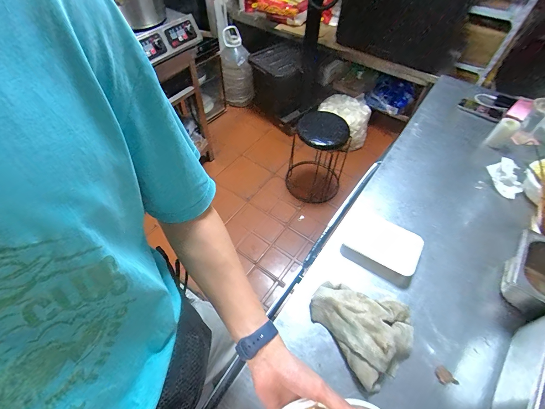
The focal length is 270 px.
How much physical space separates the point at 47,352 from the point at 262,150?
195.1 centimetres

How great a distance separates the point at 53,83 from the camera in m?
0.18

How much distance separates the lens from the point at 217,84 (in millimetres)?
2015

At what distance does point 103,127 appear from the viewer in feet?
0.71

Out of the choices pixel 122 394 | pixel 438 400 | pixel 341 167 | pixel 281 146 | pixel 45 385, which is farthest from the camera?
pixel 281 146

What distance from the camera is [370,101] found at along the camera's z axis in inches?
84.72

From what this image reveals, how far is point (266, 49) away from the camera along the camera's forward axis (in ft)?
6.66

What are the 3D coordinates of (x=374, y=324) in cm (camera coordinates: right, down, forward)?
(18.9, 22.2, 49.9)

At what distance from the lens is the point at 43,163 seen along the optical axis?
0.570ft

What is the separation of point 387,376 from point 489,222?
49.4cm

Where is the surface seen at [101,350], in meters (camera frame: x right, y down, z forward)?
(-0.163, 0.139, 0.258)

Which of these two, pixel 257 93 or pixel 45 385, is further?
pixel 257 93

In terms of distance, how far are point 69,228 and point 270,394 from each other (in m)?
0.31

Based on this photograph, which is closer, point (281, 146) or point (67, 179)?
point (67, 179)

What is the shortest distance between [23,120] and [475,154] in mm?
1096

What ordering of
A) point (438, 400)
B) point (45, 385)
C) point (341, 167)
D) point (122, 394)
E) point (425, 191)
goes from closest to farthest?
point (45, 385), point (122, 394), point (438, 400), point (425, 191), point (341, 167)

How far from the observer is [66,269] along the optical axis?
199 mm

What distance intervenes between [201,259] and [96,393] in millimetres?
173

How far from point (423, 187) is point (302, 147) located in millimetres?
1134

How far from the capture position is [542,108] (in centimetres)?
90.4

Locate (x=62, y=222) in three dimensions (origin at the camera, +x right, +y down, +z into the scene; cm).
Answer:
(-14.5, 1.2, 18.7)

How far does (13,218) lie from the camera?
0.532 feet

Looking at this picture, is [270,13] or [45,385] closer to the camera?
[45,385]
